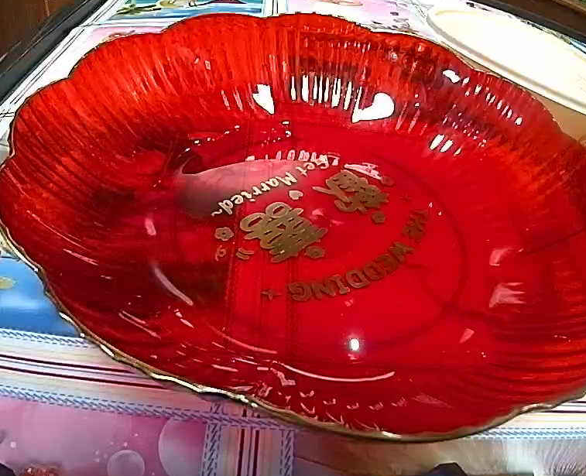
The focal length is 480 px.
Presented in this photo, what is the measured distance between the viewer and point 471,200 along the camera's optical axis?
0.194m

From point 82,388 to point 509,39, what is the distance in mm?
351

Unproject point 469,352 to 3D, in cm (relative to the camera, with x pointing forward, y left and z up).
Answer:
(14.2, -5.7, -3.4)

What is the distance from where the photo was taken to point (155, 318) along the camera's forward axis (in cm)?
13.2

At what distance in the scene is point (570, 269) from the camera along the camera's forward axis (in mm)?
152

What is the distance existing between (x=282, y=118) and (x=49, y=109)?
0.106 meters

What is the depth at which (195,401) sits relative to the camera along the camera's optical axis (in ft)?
0.394

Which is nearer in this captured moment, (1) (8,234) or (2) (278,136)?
(1) (8,234)

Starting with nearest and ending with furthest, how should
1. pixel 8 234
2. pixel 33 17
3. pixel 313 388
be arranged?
pixel 8 234 → pixel 313 388 → pixel 33 17

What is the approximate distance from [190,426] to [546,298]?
0.127m

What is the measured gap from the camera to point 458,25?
0.992 feet

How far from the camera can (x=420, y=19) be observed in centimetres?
42.1

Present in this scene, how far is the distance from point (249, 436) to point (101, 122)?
0.417 feet

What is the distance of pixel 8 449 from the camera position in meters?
0.100

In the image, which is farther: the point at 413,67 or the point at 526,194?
the point at 413,67

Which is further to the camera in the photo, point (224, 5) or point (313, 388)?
point (224, 5)

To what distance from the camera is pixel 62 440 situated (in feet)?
0.345

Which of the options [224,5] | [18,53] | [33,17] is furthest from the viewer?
[33,17]

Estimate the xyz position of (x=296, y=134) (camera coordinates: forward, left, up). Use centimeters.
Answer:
(21.5, -0.2, 4.8)

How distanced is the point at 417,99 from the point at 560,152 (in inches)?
2.73

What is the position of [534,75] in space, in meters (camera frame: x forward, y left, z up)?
(0.310, -0.182, 0.127)

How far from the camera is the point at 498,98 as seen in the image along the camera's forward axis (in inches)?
7.64

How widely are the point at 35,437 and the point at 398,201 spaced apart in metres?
0.157
